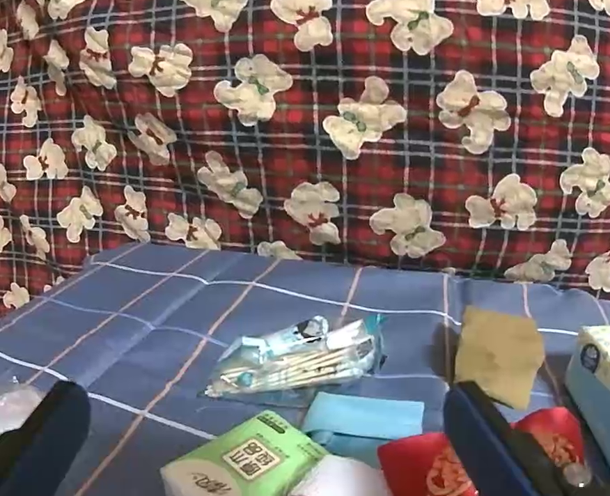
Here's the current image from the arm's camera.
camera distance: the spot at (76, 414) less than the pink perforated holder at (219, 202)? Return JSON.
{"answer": null}
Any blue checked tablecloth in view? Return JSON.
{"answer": true}
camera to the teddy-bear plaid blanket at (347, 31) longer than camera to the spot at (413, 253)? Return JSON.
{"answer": false}
